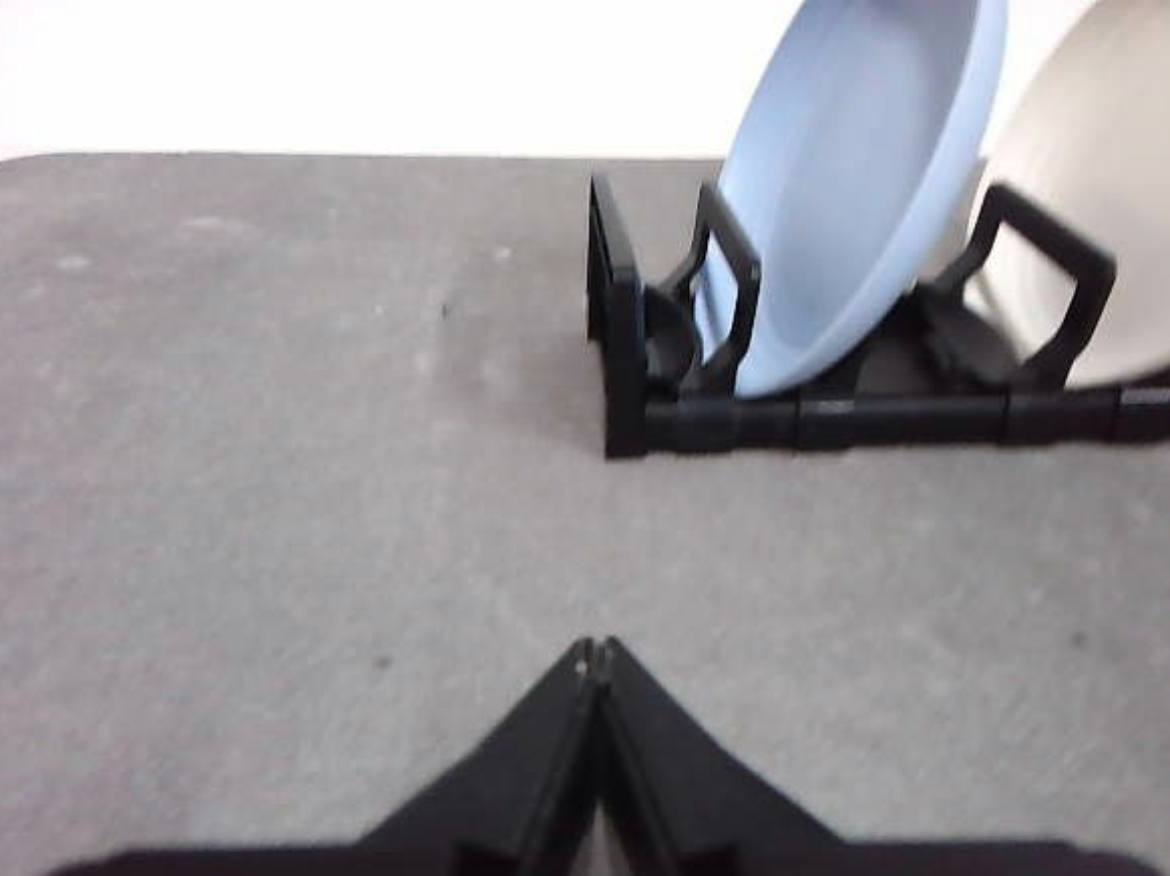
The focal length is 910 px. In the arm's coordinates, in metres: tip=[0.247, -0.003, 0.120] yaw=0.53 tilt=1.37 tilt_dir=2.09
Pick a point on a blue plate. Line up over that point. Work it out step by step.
Blue plate: at (863, 173)
Going straight down, the gripper lands: below the picture
Offset right in the picture ~ 0.106 m
Offset up in the picture ~ 0.284 m
Picture right, in the arm's axes = (cos(yaw), sin(yaw)) = (cos(0.53), sin(0.53)) = (0.863, 0.506)
Picture up, in the arm's axes = (-sin(yaw), cos(yaw)) = (-0.506, 0.863)
Move = offset right * picture right + offset up * picture up = 0.106 * (0.863, 0.506) + 0.284 * (-0.506, 0.863) = (-0.052, 0.299) m
Goal = tip + move = (0.247, -0.003) + (-0.052, 0.299) = (0.195, 0.296) m
Length of the move = sqrt((-0.052)**2 + 0.299**2) = 0.303 m
Already lined up (within 0.02 m)? 0.303 >= 0.02, so no
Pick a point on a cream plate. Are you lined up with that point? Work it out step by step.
Cream plate: at (1124, 181)
Going straight down, the gripper lands: below the picture
Offset right in the picture ~ 0.238 m
Offset up in the picture ~ 0.331 m
Picture right, in the arm's axes = (cos(yaw), sin(yaw)) = (cos(0.53), sin(0.53)) = (0.863, 0.506)
Picture up, in the arm's axes = (-sin(yaw), cos(yaw)) = (-0.506, 0.863)
Move = offset right * picture right + offset up * picture up = 0.238 * (0.863, 0.506) + 0.331 * (-0.506, 0.863) = (0.038, 0.406) m
Goal = tip + move = (0.247, -0.003) + (0.038, 0.406) = (0.285, 0.403) m
Length of the move = sqrt(0.038**2 + 0.406**2) = 0.408 m
Lined up (within 0.02 m)? 0.408 >= 0.02, so no
